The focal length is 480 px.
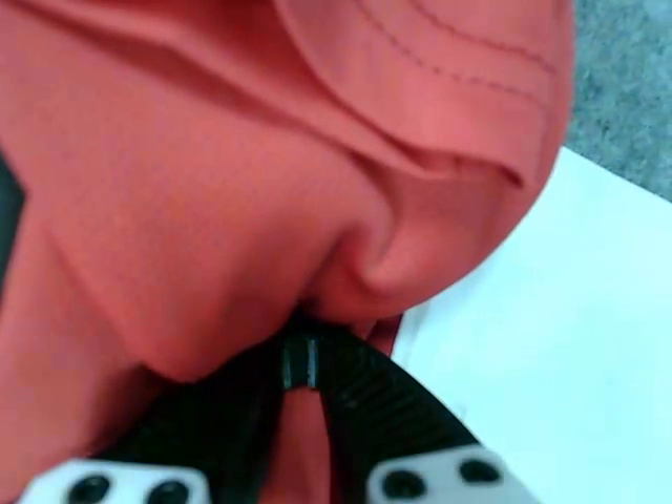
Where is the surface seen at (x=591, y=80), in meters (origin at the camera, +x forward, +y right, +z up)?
(0.152, 0.085, 0.052)

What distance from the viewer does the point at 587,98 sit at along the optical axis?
0.500 feet

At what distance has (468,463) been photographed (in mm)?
78

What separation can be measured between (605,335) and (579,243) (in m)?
0.028

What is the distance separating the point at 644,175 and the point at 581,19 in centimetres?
5.4

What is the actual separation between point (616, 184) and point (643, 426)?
0.070m

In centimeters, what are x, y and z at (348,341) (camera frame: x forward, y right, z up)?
(11.4, 0.6, -2.3)

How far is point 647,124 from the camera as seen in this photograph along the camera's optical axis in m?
0.155

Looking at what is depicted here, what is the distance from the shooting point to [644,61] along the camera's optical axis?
0.152m

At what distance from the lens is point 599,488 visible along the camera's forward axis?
0.139 metres

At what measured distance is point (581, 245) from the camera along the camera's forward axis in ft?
0.443

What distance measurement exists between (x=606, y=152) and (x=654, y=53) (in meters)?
0.035

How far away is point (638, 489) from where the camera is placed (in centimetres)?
14.0

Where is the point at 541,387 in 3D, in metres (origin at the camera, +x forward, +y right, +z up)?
(0.139, 0.063, -0.041)

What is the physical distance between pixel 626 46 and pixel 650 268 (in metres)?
0.071

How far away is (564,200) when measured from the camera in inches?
5.27

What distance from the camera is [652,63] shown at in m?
0.152
